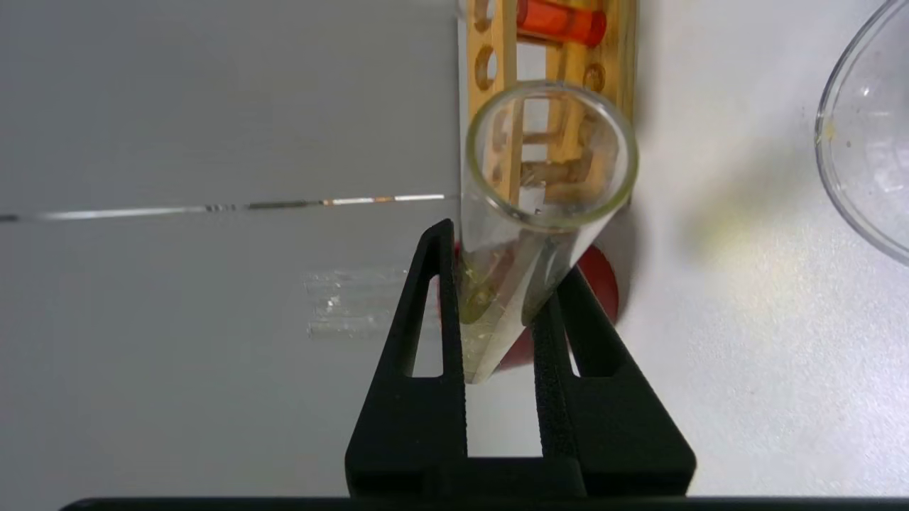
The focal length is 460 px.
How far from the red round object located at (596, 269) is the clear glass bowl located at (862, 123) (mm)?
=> 141 mm
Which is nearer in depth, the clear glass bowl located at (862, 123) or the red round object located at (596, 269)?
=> the clear glass bowl
